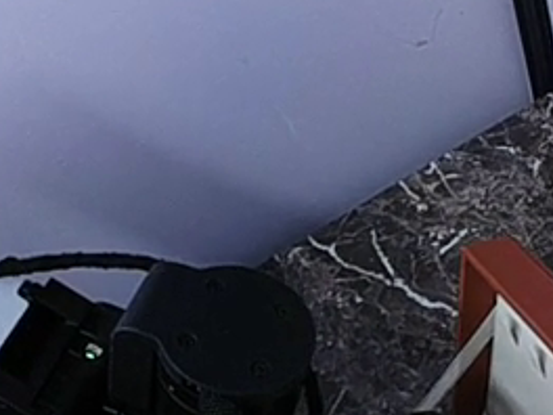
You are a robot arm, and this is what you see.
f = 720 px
which farther the spot at column 478, row 309 vs the spot at column 443, row 363 = The spot at column 443, row 363.
camera range to the spot at column 403, row 227 = 72 centimeters.
the spot at column 440, row 298 observed depth = 62 centimeters.
the spot at column 216, row 338 observed depth = 25 centimeters.
depth to the spot at column 65, row 17 = 64 centimeters.
the spot at column 478, row 309 ↔ the spot at column 443, row 363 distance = 25 centimeters.
the spot at column 68, row 198 distance to camera = 71 centimeters.
